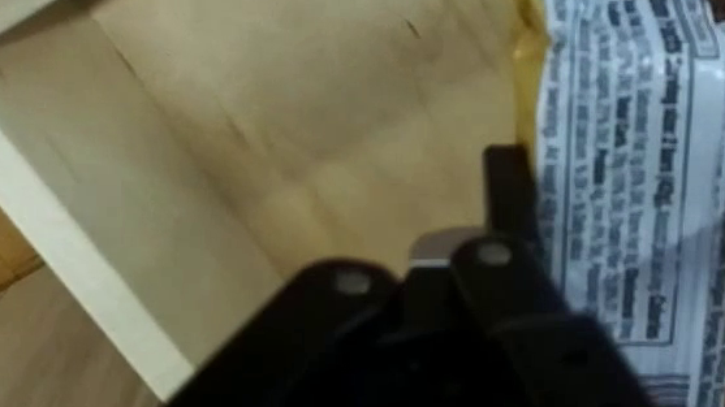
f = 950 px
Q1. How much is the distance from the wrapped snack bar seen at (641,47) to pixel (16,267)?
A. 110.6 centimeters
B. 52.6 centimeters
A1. A

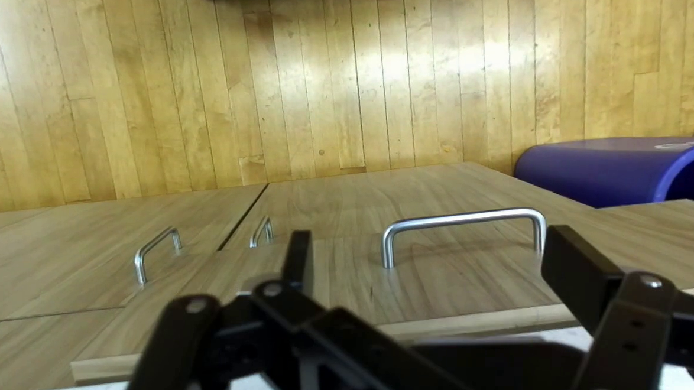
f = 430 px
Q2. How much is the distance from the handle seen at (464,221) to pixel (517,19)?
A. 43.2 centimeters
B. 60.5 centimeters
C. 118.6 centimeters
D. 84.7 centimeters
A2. D

